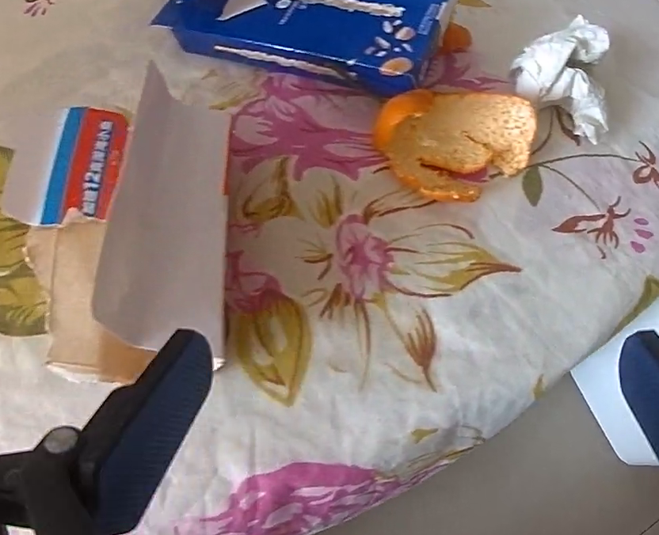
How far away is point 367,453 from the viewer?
0.648 ft

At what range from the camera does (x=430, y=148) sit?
0.252 meters

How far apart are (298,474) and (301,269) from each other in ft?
0.308

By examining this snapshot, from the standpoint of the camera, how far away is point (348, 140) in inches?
10.14

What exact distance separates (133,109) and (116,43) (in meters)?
0.067

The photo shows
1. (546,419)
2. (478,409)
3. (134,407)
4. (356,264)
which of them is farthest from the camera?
(546,419)

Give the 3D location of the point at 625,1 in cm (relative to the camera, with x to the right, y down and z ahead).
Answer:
(26.6, -24.0, 33.6)

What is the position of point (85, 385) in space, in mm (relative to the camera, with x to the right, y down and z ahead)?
(-115, 57, 203)

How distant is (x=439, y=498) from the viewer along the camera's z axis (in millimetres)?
465

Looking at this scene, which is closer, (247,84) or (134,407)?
(134,407)

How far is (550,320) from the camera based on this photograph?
21.8cm

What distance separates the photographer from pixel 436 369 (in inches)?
8.27

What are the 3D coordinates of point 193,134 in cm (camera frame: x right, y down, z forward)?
(-6.4, -5.9, 21.2)

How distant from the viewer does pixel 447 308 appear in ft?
0.725

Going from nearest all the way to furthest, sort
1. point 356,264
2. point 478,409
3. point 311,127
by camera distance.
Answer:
point 478,409, point 356,264, point 311,127

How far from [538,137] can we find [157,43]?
0.253 m

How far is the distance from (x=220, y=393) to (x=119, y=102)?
0.181m

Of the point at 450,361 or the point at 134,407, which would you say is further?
the point at 450,361

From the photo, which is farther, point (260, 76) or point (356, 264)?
point (260, 76)

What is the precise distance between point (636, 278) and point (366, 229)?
149 mm

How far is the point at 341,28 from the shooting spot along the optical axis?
242mm

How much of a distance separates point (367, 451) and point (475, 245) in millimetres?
112

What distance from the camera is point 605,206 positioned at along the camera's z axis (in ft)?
0.802
